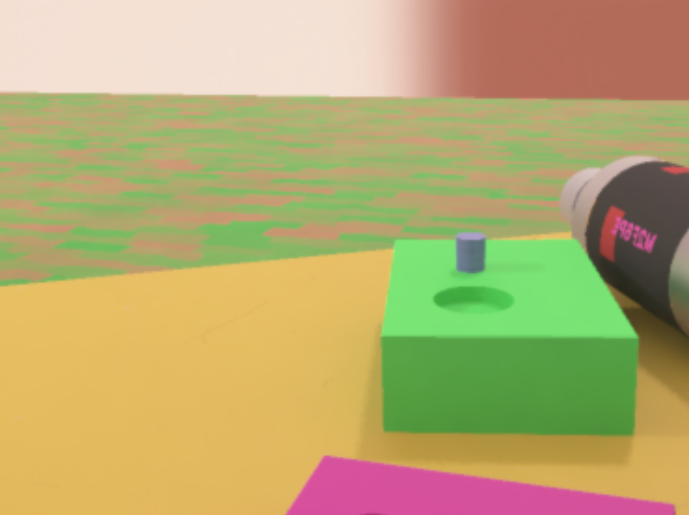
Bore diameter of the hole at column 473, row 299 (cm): 2.4
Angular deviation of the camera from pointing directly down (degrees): 73
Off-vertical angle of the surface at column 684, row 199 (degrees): 59
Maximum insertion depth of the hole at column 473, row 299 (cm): 0.5
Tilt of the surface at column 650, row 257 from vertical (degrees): 10
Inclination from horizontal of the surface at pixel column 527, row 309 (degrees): 0
